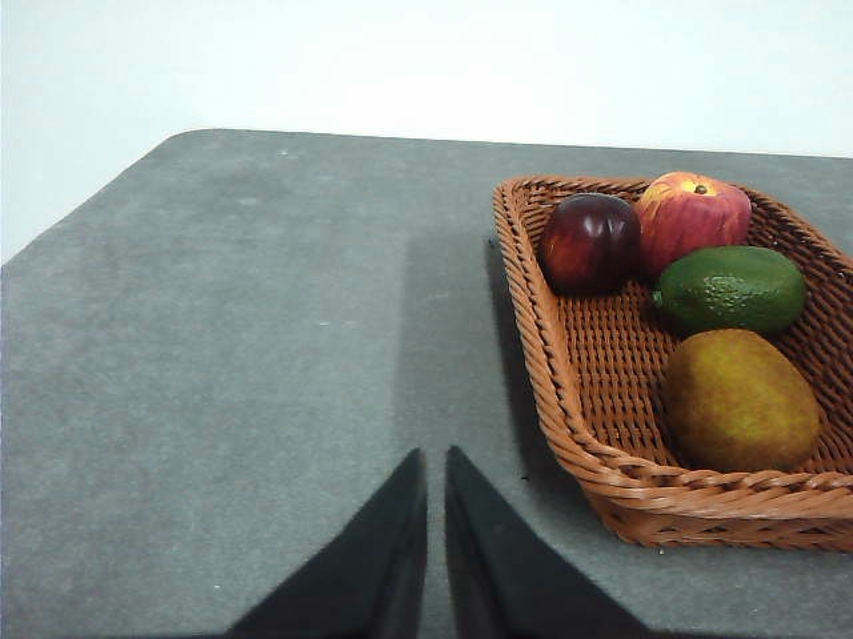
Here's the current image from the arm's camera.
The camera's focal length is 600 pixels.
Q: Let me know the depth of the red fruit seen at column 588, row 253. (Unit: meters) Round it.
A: 0.37 meters
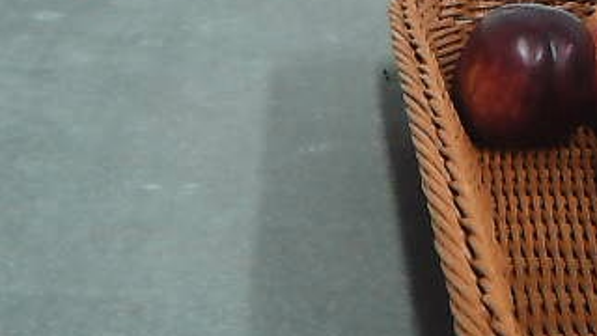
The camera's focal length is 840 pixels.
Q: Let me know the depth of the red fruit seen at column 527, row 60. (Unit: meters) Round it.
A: 0.37 meters
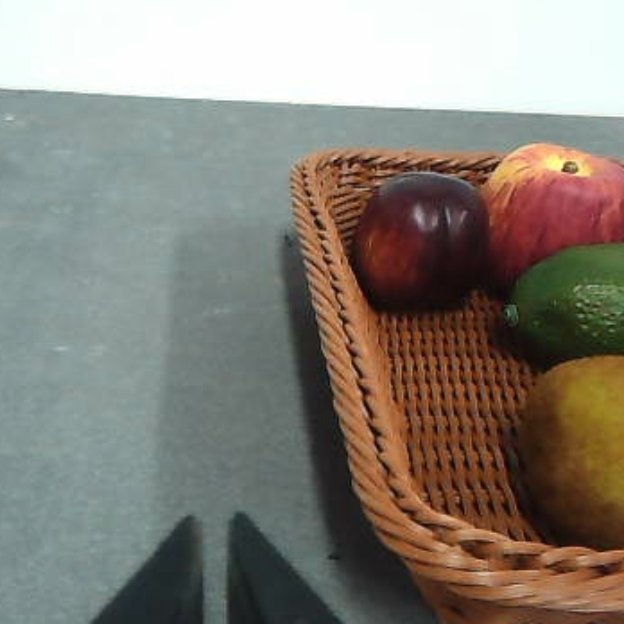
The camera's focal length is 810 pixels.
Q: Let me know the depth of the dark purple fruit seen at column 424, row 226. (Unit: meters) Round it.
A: 0.36 meters
